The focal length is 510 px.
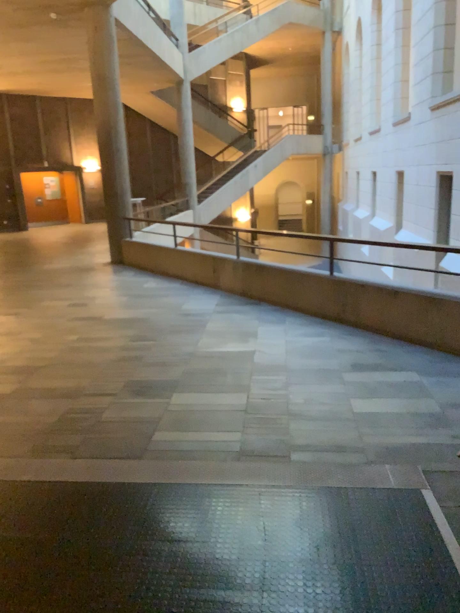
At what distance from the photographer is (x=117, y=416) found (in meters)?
3.69

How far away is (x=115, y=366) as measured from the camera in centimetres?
466

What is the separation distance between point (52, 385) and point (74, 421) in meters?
0.75

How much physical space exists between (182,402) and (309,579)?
6.43ft

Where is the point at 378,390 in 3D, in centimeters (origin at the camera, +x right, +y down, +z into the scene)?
(115, 69, 394)

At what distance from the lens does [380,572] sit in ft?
6.90

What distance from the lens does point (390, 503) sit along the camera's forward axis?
2.56 m

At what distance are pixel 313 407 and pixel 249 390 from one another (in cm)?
57

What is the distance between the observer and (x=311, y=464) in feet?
9.72

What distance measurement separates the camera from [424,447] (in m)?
3.10

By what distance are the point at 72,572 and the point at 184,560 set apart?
0.47m

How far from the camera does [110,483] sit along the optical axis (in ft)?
9.32

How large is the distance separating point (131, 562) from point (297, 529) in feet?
2.49

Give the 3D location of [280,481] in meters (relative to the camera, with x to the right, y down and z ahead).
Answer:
(0.28, 0.99, 2.80)

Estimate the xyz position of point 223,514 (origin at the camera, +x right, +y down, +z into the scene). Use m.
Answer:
(-0.03, 1.05, 2.52)

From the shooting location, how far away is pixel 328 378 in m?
4.21

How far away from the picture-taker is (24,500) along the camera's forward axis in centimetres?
271
